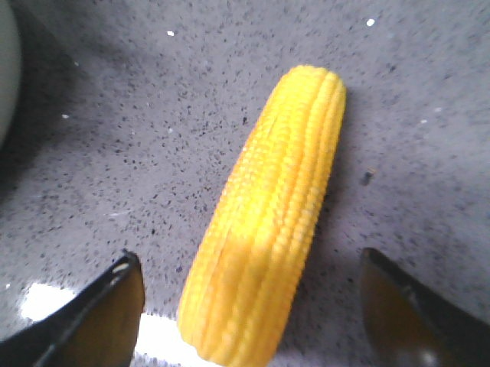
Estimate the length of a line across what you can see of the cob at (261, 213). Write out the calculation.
Physical span: about 4.9 cm
Edge pixels: (219, 200), (314, 230)
Apparent span = sqrt((314 - 219)^2 + (230 - 200)^2) = 100 px
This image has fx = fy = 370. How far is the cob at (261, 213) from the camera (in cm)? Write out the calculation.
Depth = focal length * physical span / apparent span = 370 * 4.9 / 100 = 18.1 cm
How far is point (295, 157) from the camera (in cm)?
17.9
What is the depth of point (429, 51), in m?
0.24
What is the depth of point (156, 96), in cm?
24.6
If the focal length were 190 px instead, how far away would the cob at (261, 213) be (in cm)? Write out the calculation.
Depth = focal length * physical span / apparent span = 190 * 4.9 / 100 = 9.3 cm
